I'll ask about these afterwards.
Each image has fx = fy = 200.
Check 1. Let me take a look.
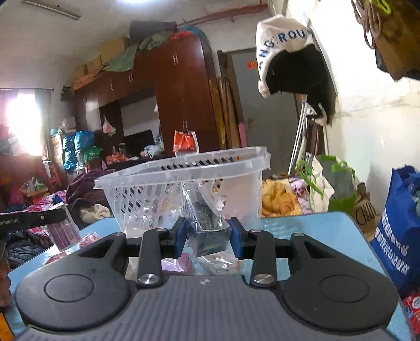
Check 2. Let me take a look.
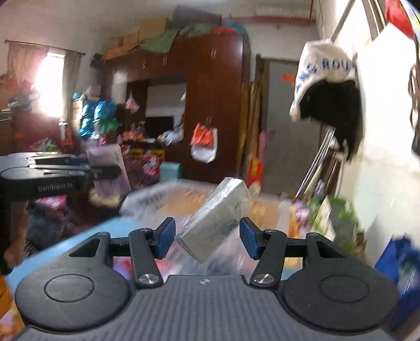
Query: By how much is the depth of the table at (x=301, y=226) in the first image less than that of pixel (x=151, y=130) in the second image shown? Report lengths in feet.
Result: 9.3 ft
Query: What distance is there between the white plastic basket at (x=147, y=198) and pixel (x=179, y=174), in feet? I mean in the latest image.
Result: 7.6 ft
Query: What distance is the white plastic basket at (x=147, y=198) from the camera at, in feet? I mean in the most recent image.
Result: 1.2 ft
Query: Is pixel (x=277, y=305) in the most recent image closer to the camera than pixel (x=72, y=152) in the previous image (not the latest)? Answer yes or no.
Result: yes
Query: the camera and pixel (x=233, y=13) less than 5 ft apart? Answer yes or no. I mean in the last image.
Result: no
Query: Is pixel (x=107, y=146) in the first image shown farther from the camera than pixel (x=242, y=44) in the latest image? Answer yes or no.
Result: yes
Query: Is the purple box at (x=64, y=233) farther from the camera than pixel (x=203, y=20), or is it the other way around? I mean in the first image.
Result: pixel (x=203, y=20)
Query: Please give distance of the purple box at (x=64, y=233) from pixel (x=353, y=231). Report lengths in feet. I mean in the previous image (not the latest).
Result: 1.4 ft
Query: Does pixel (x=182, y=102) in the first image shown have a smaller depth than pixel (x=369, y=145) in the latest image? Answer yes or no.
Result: no
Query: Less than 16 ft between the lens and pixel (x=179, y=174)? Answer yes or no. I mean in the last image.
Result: yes
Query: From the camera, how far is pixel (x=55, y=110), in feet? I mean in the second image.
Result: 8.5 ft
